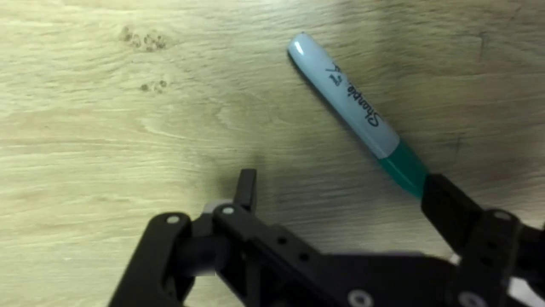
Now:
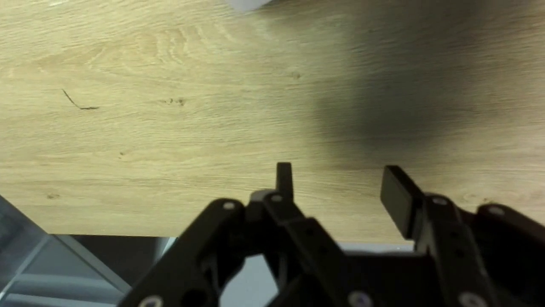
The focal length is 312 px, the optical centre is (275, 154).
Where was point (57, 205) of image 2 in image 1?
out of view
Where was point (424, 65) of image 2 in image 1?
out of view
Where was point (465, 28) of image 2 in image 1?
out of view
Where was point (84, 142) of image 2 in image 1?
out of view
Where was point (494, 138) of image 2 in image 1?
out of view
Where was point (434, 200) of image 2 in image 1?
on the gripper
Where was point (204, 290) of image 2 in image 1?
on the gripper
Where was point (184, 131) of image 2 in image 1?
out of view
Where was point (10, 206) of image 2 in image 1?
out of view
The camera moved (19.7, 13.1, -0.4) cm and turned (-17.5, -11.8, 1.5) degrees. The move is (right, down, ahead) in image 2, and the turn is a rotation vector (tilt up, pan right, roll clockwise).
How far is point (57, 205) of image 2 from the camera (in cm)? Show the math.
Same point in image 1: out of view, so can't triangulate
Estimated depth ~ 51.4 cm
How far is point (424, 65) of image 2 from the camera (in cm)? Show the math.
Same point in image 1: out of view, so can't triangulate
Estimated depth ~ 25.5 cm
